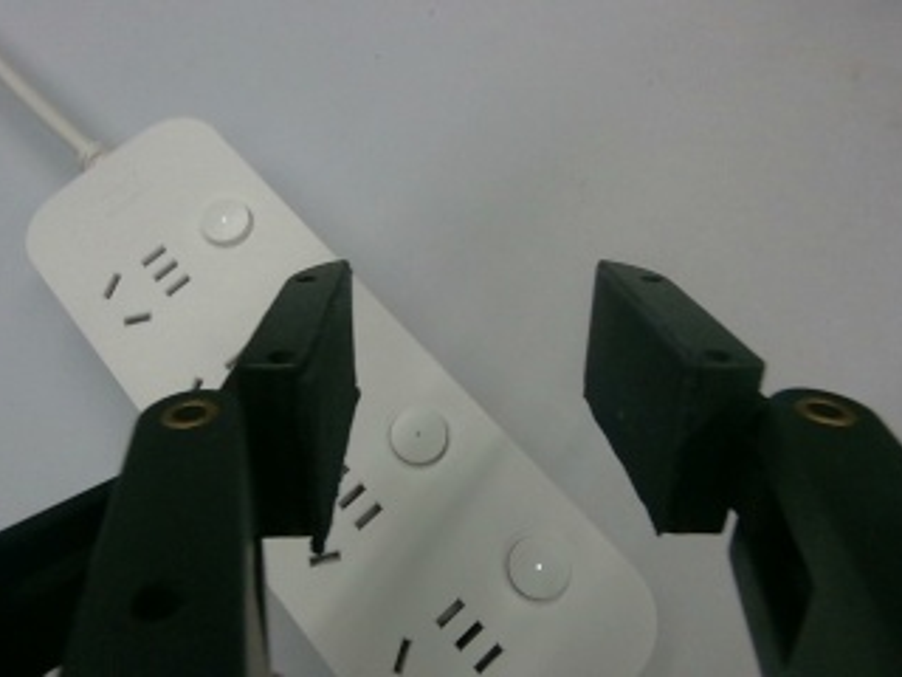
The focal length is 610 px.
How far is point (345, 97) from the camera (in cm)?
22.8
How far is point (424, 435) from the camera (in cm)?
15.0
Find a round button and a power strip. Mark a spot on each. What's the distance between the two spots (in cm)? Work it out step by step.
Round button: pixel (421, 427), depth ≈ 15.1 cm
Power strip: pixel (469, 582), depth ≈ 14.0 cm
Gap across the image ≈ 3.6 cm
Depth gap = 15.1 - 14.0 = 1.1 cm
Total distance = sqrt(gap across the image^2 + depth gap^2) = sqrt(3.6^2 + 1.1^2) = 3.8 cm
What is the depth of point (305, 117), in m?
0.23
